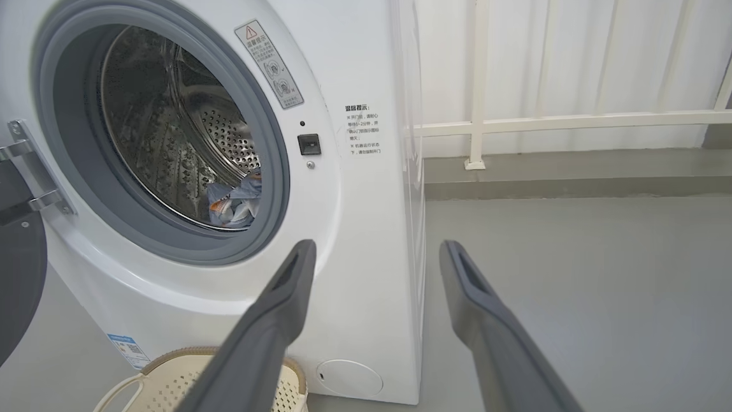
The washing machine at column 355, row 66 is how far from the camera? Roughly is fine. -> 25cm
Which has the larger distance to the camera, the cream basket at column 171, row 377 or the white railing at column 572, row 122? -> the white railing
The surface at column 59, row 11 is how far from the camera? Roughly is fine. -> 29cm
Say the depth of the surface at column 327, row 349. Roughly is fine. -> 45cm
